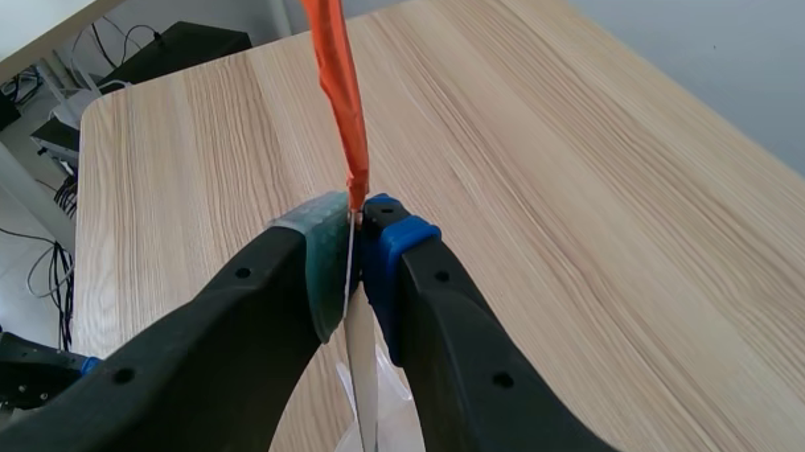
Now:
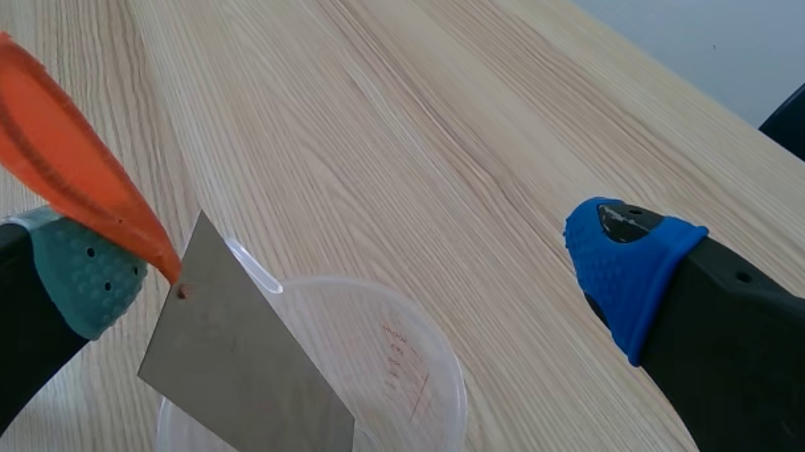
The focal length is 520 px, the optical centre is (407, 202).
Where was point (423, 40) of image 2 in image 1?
[517, 125]
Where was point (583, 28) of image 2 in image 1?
[672, 103]
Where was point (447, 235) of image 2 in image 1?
[540, 331]
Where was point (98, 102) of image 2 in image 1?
[248, 201]
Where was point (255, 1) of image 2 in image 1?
[367, 92]
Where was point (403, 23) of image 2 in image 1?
[498, 107]
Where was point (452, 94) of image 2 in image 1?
[544, 184]
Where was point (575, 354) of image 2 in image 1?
[653, 451]
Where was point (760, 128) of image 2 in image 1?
out of view
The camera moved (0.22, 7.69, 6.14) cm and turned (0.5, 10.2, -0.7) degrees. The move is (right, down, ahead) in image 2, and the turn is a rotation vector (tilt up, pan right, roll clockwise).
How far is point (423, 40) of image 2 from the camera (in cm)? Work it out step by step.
Same point in image 1: (517, 125)
Lens distortion: small
Corrected for the turn = (517, 125) rotated by (-0.5, -10.2, 0.7) degrees = (424, 132)
Shift in y = 132 - 40 = 92 px
Pixels from centre = 132 - 202 = -70 px
Depth = (focal length * move down - pixels from centre * move ahead) / shift = (520 * 7.69 - (-70) * 6.14) / 92 = (3998.8 - (-429.8)) / 92 = 4428.6 / 92 = 48.1 cm
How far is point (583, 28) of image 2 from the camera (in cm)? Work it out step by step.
Same point in image 1: (672, 103)
Lens distortion: small
Corrected for the turn = (672, 103) rotated by (-0.5, -10.2, 0.7) degrees = (565, 117)
Shift in y = 117 - 28 = 89 px
Pixels from centre = 117 - 202 = -85 px
Depth = (focal length * move down - pixels from centre * move ahead) / shift = (520 * 7.69 - (-85) * 6.14) / 89 = (3998.8 - (-521.9)) / 89 = 4520.7 / 89 = 50.8 cm
